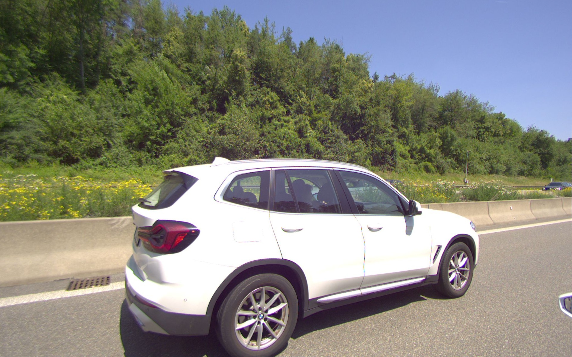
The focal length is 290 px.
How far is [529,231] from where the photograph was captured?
9.04 m

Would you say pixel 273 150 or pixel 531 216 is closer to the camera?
pixel 531 216

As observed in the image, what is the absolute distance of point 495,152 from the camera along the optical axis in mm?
63616

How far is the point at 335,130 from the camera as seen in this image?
44372mm

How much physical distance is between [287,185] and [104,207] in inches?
104

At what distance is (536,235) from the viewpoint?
325 inches

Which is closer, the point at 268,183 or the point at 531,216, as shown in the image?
the point at 268,183

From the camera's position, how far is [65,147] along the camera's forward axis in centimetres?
2591

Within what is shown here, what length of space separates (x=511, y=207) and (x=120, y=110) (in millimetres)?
34511

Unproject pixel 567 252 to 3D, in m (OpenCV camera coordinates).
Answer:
(6.02, 1.49, 6.30)

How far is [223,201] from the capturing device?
3367 millimetres

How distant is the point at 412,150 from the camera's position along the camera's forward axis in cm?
5441

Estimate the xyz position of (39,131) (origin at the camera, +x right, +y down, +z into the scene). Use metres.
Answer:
(-21.41, -4.03, 25.26)

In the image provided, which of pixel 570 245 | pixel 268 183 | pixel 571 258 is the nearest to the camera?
pixel 268 183

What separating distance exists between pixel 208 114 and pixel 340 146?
60.8ft

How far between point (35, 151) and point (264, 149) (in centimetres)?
2288

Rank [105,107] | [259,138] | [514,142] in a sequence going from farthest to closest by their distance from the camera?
[514,142] > [259,138] > [105,107]

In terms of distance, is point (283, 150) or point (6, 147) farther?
point (283, 150)

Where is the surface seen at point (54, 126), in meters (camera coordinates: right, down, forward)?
(-19.77, -4.44, 24.88)

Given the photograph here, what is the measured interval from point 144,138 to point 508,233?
3028 cm

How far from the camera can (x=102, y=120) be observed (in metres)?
27.1

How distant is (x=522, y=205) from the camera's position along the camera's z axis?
40.5 ft

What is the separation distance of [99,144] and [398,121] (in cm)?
5343
